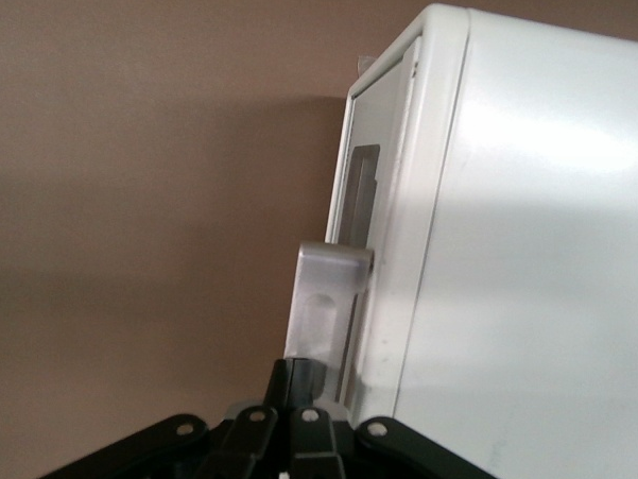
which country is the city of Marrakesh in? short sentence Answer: Marrakesh is in Morocco.
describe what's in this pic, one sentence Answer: A black gripper is at a grey handle-like piece on the front of a white box-shaped unit, with a plain brown surface behind it.
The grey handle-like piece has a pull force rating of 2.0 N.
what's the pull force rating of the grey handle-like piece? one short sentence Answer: Its pull force rating is 2.0 N.
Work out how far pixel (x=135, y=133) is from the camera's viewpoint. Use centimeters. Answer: approx. 31.2 cm
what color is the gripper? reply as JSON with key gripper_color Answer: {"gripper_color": "black"}
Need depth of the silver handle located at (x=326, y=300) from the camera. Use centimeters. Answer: approx. 15.0 cm
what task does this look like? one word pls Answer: Opening
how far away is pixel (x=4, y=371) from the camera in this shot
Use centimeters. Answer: approx. 34.2 cm
